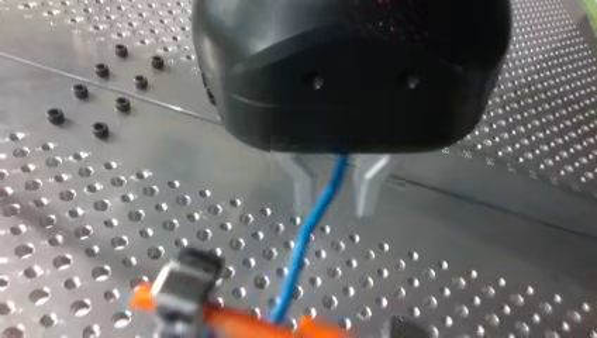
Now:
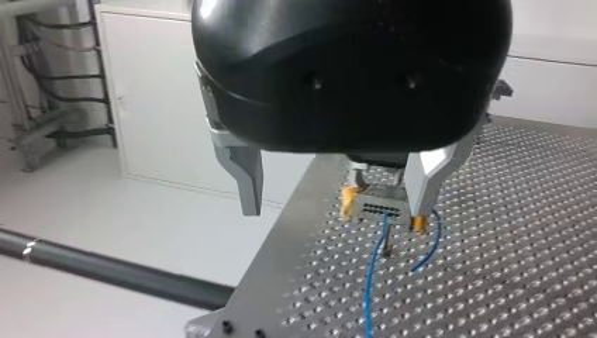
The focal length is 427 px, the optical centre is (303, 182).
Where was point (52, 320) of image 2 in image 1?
out of view
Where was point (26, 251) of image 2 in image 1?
out of view
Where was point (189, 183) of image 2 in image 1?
out of view
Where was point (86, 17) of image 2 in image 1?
out of view
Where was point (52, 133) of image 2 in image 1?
out of view
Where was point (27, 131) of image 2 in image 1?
out of view
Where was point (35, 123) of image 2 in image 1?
out of view
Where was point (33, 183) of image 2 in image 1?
out of view
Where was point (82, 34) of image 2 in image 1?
out of view
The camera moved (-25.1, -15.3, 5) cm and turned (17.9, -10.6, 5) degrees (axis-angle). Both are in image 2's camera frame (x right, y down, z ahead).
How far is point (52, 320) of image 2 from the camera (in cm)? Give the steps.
Same point in image 1: out of view, so can't triangulate
Depth by eye ≈ 122.9 cm
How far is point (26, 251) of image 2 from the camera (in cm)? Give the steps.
Same point in image 1: out of view, so can't triangulate
Depth by eye ≈ 49.2 cm
